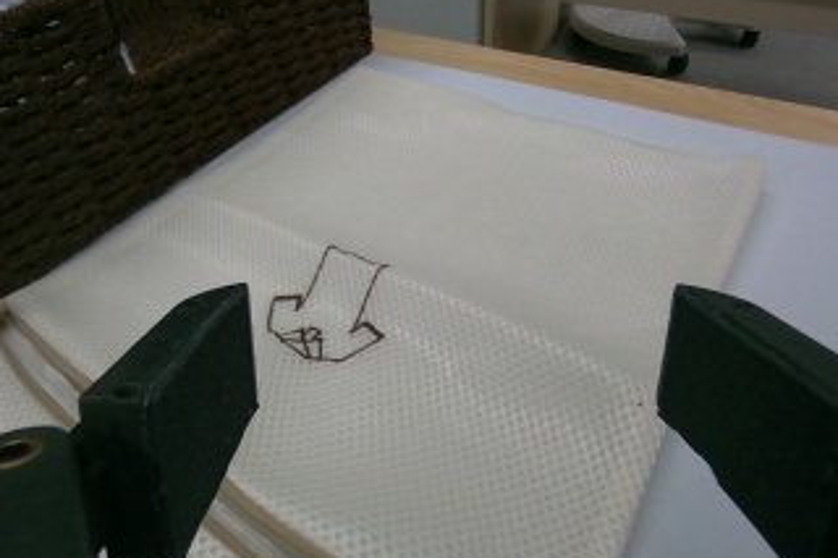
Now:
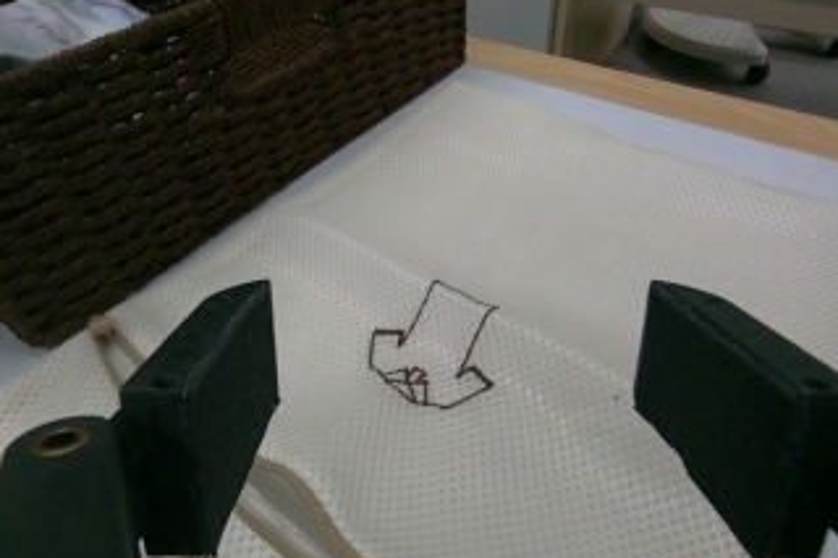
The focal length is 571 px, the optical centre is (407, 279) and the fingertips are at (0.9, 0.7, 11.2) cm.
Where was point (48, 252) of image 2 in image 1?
out of view
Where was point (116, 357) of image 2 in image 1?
[13, 339]
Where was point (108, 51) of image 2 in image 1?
out of view
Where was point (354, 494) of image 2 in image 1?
[247, 444]
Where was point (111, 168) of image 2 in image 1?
out of view
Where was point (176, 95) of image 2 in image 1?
[64, 80]
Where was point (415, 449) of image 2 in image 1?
[307, 399]
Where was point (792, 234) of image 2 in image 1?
[665, 185]
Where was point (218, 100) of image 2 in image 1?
[111, 85]
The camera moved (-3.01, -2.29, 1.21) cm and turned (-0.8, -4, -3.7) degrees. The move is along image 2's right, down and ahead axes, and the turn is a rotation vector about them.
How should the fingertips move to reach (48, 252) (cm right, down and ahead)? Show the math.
Same point in image 1: out of view, so can't triangulate
Depth ≈ 25.2 cm
Right of the camera ≈ -16.0 cm
Down from the camera ≈ -1.2 cm
Offset = (right, down, depth) - fingertips = (-16.0, -1.2, 25.2) - (0.9, 0.7, 11.2) = (-16.9, -1.9, 14.0) cm
Between the fingers? no
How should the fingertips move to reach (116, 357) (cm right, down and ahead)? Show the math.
Same point in image 1: (13, 339)
Lens distortion: small
Without the rotation = (13, 339) rotated by (0.8, 4, 3.7) degrees = (67, 305)
Disparity in y = 305 - 357 = -52 px
Pixels from centre = 305 - 279 = 26 px
Depth = (focal length × move down - pixels from centre × move ahead) / disparity = (571 × (-2.29) - 26 × 1.21) / (-52) = (-1307.59 - 31.46) / (-52) = -1339.05 / (-52) = 25.8 cm
Right of the camera = (x - centre x) × depth / focal length = (116 - 407) × 25.8 / 571 = -13.1 cm
Down from the camera = (y - centre y) × depth / focal length = (357 - 279) × 25.8 / 571 = 3.5 cm
Offset = (right, down, depth) - fingertips = (-13.1, 3.5, 25.8) - (0.9, 0.7, 11.2) = (-14.0, 2.8, 14.6) cm
Between the fingers? no
